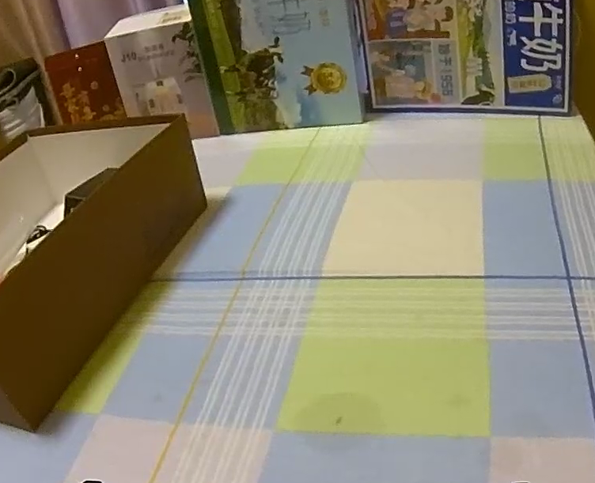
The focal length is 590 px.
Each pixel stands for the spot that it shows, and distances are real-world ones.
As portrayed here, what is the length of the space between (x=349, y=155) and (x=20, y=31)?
5.089ft

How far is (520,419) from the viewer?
1.189 ft

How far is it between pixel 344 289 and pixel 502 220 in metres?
0.179

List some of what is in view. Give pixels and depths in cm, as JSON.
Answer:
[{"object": "brown shoebox", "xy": [85, 303], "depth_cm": 48.1}, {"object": "cloth", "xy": [385, 367], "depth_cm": 42.5}]

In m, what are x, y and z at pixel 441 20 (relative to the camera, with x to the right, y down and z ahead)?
(0.181, -0.292, 0.715)

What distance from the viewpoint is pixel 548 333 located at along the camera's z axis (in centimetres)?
42.5

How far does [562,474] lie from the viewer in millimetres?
319

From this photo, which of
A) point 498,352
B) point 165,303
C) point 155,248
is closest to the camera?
point 498,352

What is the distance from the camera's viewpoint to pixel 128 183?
0.533m

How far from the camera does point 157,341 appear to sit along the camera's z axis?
1.624 feet

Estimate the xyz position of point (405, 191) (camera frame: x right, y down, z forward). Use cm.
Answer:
(11.5, -5.5, 62.9)

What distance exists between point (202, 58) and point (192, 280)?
0.353 meters

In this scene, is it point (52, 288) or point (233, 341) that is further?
point (233, 341)

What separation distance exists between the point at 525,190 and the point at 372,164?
18.3 centimetres

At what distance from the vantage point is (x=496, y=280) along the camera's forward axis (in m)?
0.487

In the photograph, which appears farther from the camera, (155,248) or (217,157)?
(217,157)

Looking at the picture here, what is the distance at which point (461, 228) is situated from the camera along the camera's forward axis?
55.7 centimetres

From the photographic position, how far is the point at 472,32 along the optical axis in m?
0.711
